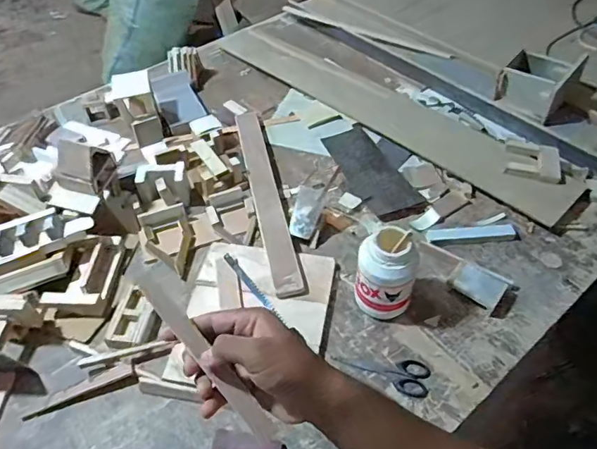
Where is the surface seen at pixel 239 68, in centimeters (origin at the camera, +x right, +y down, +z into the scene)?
(-17.1, -45.0, 140.7)

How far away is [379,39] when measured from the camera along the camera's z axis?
4.652 feet

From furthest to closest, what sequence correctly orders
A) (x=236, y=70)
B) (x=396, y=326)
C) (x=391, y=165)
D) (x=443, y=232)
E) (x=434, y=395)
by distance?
(x=236, y=70)
(x=391, y=165)
(x=443, y=232)
(x=396, y=326)
(x=434, y=395)

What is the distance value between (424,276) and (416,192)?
8.02 inches

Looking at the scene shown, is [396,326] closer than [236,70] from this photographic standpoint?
Yes

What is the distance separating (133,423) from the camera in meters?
0.746

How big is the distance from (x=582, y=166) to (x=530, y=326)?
0.439 meters

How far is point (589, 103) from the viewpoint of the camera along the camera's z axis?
1.145 meters

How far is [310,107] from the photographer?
123.3cm

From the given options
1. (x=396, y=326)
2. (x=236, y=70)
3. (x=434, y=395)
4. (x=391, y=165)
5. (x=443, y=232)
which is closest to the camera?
(x=434, y=395)

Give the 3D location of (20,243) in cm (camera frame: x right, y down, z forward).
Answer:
(-49.0, 3.3, 86.4)

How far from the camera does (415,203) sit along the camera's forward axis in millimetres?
1012

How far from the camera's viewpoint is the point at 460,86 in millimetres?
1253

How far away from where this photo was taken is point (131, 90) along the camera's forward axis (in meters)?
1.141

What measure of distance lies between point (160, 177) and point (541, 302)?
77.2 centimetres

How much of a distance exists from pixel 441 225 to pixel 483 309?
0.203 meters

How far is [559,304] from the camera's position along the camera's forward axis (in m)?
0.855

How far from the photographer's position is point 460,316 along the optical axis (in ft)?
2.801

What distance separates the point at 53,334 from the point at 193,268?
0.865ft

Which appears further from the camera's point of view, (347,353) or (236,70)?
(236,70)

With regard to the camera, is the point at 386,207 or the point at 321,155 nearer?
the point at 386,207

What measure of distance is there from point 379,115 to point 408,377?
0.754 metres

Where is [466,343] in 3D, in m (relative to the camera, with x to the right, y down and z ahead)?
(0.279, 0.198, 0.814)
